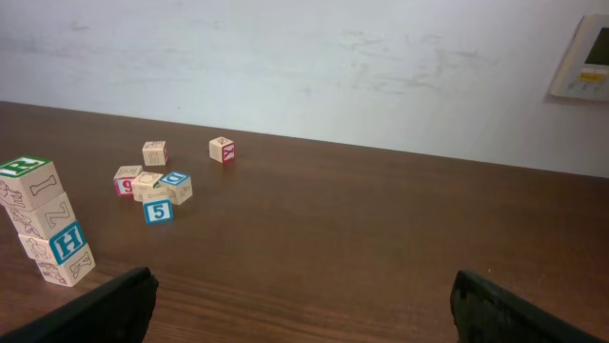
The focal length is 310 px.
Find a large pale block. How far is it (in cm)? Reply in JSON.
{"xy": [30, 185], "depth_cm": 23.4}
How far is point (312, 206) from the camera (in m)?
0.431
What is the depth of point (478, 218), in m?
0.439
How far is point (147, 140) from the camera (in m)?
0.575
